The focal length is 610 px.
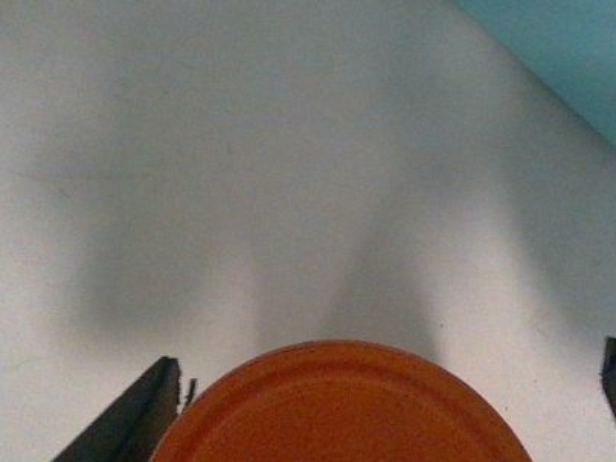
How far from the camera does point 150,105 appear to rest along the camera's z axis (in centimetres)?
16.4

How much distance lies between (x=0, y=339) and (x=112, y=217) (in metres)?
0.041

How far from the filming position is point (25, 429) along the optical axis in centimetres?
14.6

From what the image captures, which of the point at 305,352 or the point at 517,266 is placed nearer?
the point at 305,352

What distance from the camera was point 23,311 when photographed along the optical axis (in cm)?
15.4

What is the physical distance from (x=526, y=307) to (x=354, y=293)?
4.1 centimetres

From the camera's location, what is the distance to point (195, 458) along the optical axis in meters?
0.067

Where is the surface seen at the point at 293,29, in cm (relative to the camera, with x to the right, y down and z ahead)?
(-0.4, -5.6, 16.7)

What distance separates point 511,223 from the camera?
5.87 inches

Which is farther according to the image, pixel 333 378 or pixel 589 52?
pixel 589 52

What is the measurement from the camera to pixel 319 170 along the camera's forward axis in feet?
0.513

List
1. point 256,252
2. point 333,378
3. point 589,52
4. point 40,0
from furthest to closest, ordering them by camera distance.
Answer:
point 40,0 → point 256,252 → point 589,52 → point 333,378

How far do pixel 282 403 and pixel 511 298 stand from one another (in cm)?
9.3

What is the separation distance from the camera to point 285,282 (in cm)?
15.0

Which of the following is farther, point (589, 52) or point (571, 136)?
point (571, 136)

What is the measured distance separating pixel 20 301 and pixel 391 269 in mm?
94

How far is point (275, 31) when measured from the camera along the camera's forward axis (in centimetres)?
16.7

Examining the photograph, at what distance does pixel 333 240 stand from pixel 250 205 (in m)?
0.023

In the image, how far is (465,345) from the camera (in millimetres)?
142

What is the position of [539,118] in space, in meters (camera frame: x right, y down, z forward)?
(0.060, -0.029, 0.156)

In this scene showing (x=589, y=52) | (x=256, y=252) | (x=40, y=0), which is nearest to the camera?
(x=589, y=52)

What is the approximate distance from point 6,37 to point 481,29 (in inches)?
5.25

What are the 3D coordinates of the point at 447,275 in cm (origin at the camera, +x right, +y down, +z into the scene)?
(3.4, 1.1, 14.7)
